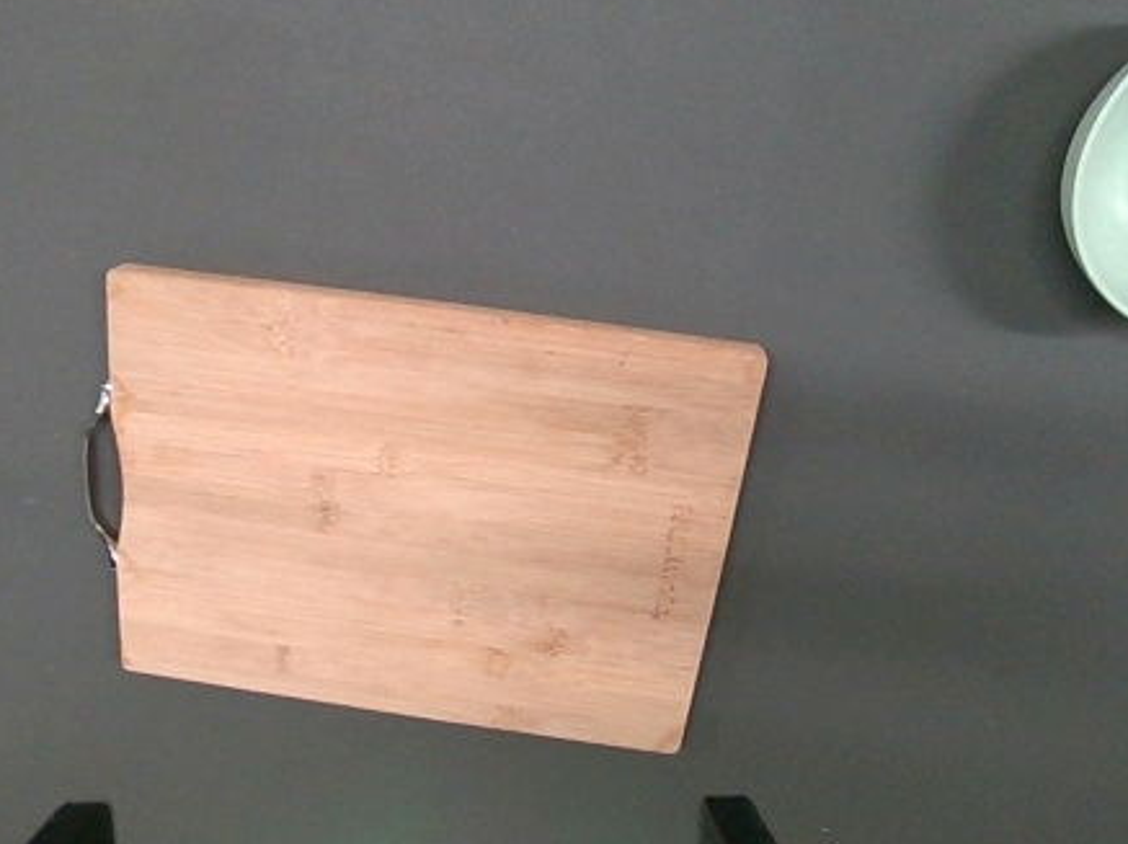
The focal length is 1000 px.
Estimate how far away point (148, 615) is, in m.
0.577
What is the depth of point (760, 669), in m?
0.559
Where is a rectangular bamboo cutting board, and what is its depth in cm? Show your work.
Pixel: (429, 514)
Endpoints: (120, 469), (726, 551)
Apparent span = √((726 − 120)² + (551 − 469)²) = 612 px
True span ≈ 32.8 cm
Depth = focal length × true span / apparent span = 1000 × 32.8 / 612 = 53.6 cm
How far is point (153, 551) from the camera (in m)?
0.560
